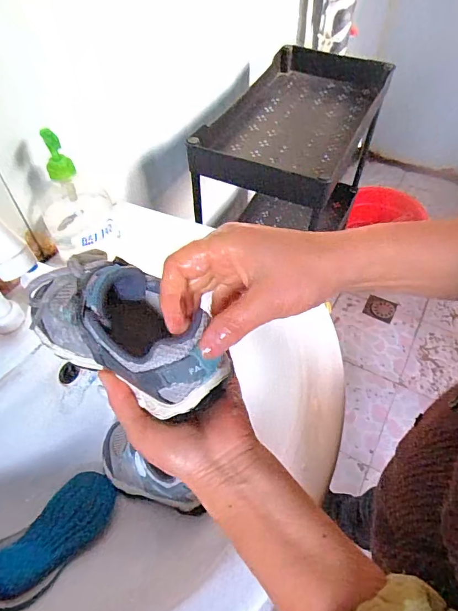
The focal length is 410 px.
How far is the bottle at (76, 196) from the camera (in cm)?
50.4
